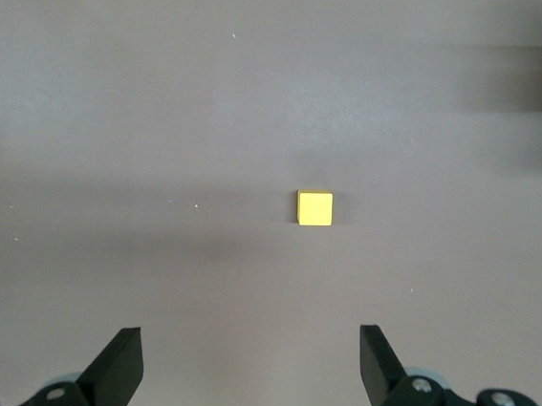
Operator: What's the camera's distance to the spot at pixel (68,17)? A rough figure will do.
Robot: 0.57 metres
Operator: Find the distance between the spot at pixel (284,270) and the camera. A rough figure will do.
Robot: 0.63 metres
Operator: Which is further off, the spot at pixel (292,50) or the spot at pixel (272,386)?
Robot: The spot at pixel (272,386)
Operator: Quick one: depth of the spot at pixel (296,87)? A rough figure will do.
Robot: 0.58 metres
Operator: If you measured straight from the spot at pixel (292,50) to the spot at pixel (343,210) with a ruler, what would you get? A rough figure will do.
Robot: 0.27 metres
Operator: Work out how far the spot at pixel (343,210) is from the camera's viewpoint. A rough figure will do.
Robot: 0.61 metres
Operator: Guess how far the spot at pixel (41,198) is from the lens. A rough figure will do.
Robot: 0.61 metres
